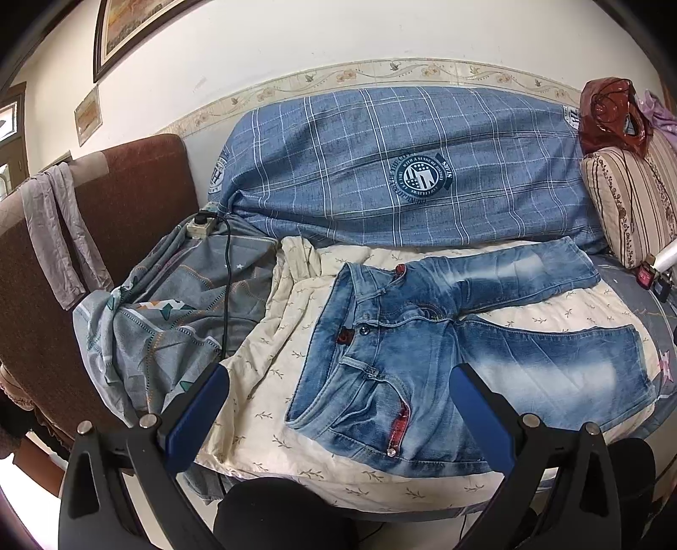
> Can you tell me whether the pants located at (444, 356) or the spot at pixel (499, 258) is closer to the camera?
the pants located at (444, 356)
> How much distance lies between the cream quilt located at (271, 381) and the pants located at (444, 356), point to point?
24.9 cm
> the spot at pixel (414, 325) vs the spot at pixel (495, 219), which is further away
the spot at pixel (495, 219)
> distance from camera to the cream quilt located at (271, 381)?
36.2 cm
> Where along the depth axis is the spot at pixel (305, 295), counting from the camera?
53.6 cm
